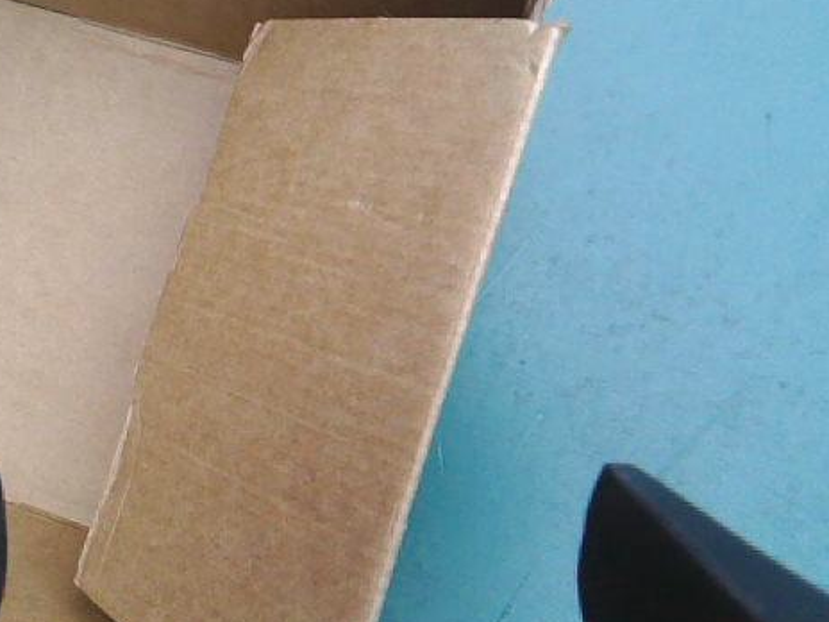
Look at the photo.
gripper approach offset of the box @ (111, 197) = 0.210 m.
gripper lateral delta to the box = Left 0.066 m.
